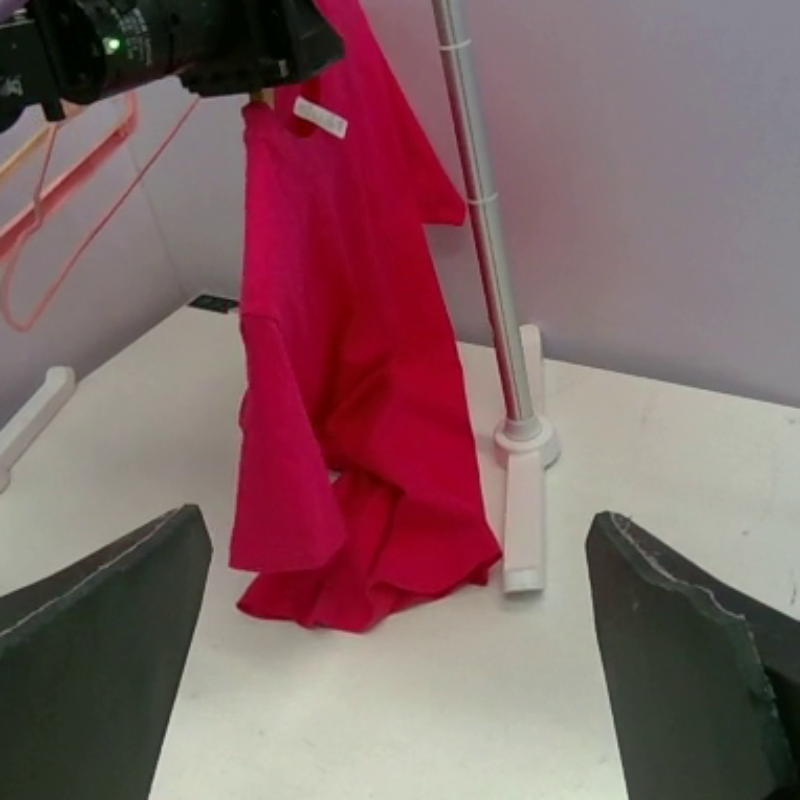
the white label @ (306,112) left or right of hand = Left
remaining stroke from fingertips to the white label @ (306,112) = 39.6cm
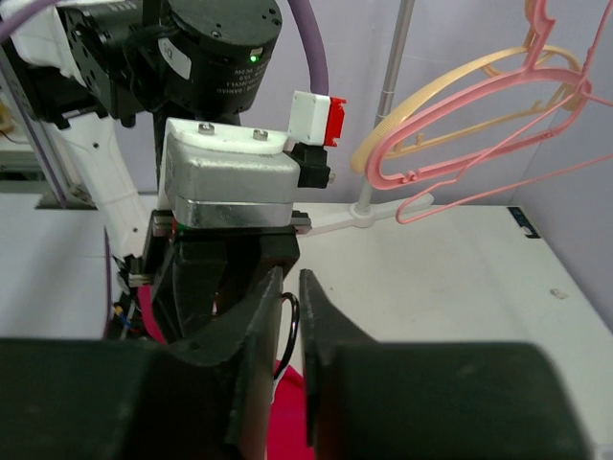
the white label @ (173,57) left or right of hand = Left
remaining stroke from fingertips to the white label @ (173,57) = 10.0cm
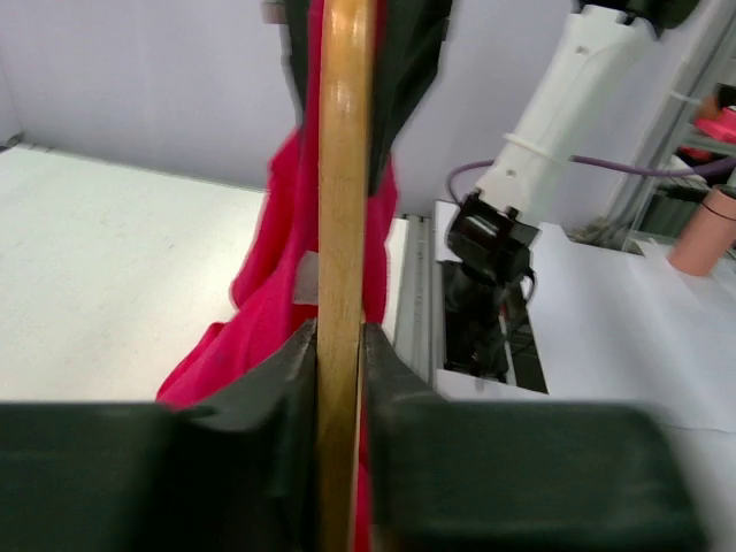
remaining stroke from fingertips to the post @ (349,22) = 3.2cm
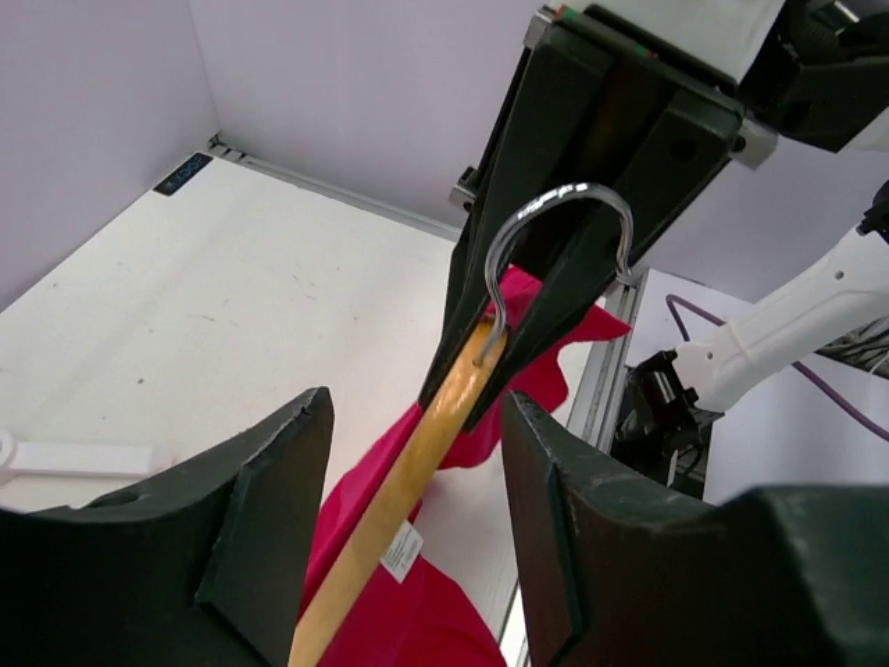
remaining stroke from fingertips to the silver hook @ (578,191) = 6.0cm
